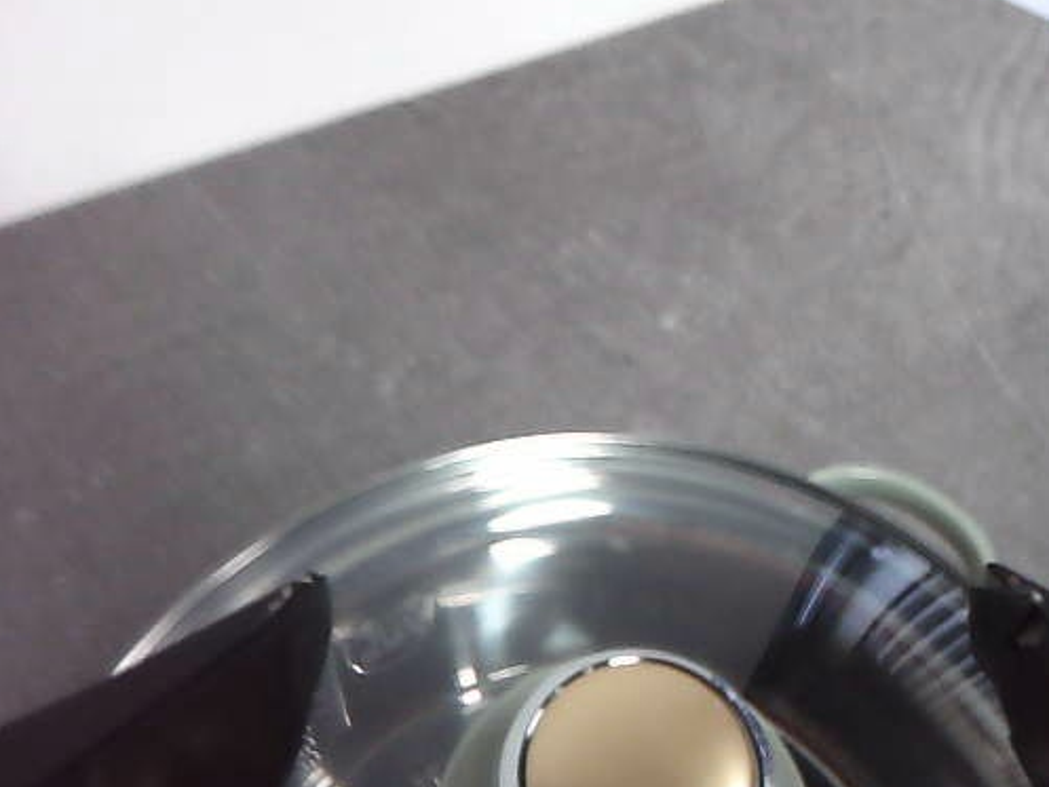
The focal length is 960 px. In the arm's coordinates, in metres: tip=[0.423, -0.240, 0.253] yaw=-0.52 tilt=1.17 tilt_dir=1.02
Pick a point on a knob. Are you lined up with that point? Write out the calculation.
Knob: at (644, 781)
Spot straight below the gripper: (636, 756)
Error right in the picture: about 0.001 m
Error up in the picture: about -0.004 m
Picture right, in the arm's axes = (cos(yaw), sin(yaw)) = (cos(-0.52), sin(-0.52)) = (0.868, -0.497)
Picture up, in the arm's axes = (-sin(yaw), cos(yaw)) = (0.497, 0.868)
Move = error right * picture right + error up * picture up = 0.001 * (0.868, -0.497) + (-0.004) * (0.497, 0.868) = (-0.001, -0.004) m
Goal = tip + move = (0.423, -0.240) + (-0.001, -0.004) = (0.422, -0.244) m
Length of the move = sqrt((-0.001)^2 + (-0.004)^2) = 0.004 m
Lined up (within 0.02 m)? 0.004 < 0.02, so yes
